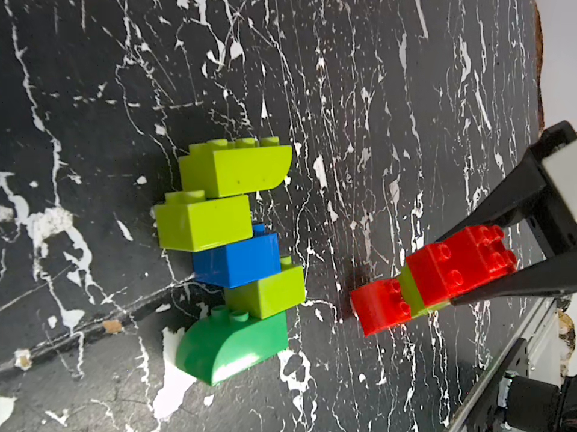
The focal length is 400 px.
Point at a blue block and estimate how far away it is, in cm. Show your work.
Pixel: (227, 266)
Opposite edges: (195, 272), (279, 244)
Apparent size = sqrt((279 - 195)^2 + (272 - 244)^2) = 89 px
True size: about 4.2 cm
Depth = focal length * true size / apparent size = 400 * 4.2 / 89 = 18.9 cm
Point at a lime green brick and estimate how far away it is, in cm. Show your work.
Pixel: (198, 223)
Opposite edges: (156, 225), (249, 215)
Apparent size = sqrt((249 - 156)^2 + (225 - 215)^2) = 94 px
True size: about 4.2 cm
Depth = focal length * true size / apparent size = 400 * 4.2 / 94 = 17.9 cm
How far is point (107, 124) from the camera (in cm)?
16.9
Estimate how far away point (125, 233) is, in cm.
17.7
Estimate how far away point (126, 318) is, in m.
0.178
